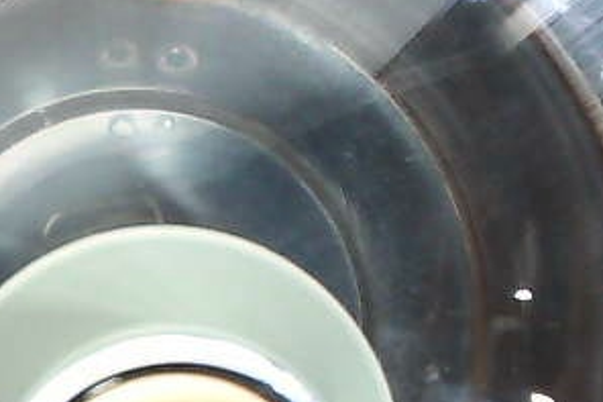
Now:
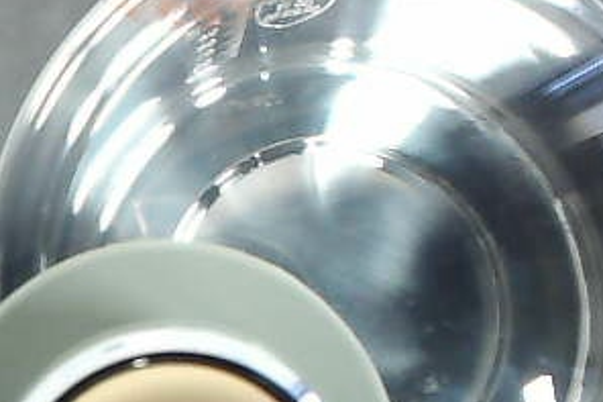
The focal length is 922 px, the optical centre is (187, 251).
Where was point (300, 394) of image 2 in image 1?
moved
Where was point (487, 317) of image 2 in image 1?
hidden
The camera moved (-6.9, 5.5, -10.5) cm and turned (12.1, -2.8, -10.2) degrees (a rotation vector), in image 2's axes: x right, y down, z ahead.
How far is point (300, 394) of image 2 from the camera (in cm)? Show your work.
Same point in image 1: it moved, so can't triangulate
Estimated depth ≈ 11.1 cm
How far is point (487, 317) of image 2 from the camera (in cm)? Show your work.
Same point in image 1: hidden, so can't triangulate
Estimated depth ≈ 32.7 cm
